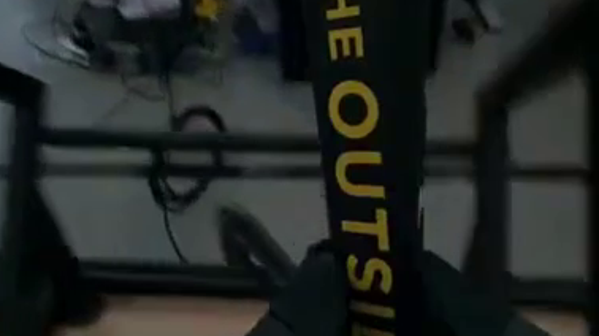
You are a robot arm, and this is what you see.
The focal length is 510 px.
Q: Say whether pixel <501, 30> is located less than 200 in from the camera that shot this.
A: yes
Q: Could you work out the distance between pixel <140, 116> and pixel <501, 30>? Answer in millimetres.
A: 1656 mm
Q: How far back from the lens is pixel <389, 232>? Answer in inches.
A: 3.3 in
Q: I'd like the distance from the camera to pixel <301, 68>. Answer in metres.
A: 1.973 m
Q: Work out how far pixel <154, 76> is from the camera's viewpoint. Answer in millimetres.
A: 2063 mm
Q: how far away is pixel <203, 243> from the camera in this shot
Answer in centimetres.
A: 137.5 cm
